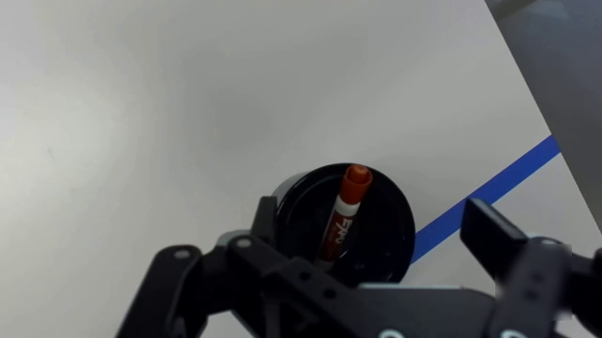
Seen from the camera, the spot at pixel column 580, row 65 lies at a depth of 1046 millimeters.
The z-distance from the camera to the sharpie seen at column 340, row 220 is 244 millimeters.
The straight-line distance between the spot at pixel column 67, row 137 and the sharpie seen at column 340, row 220 is 225 millimeters.
The front-to-back separation from the spot at pixel column 212, row 49 back to the spot at pixel column 566, row 126 is 851 millimeters.
The spot at pixel column 566, row 126 and the spot at pixel column 212, row 49 sit about 1282 millimeters from each other.
In this photo, of the spot at pixel column 67, row 137 and the spot at pixel column 384, row 81, the one closer to the camera is the spot at pixel column 67, row 137.
Comparing how far the spot at pixel column 380, row 149 and the spot at pixel column 541, row 250 are from the camera, the nearer is the spot at pixel column 541, row 250.
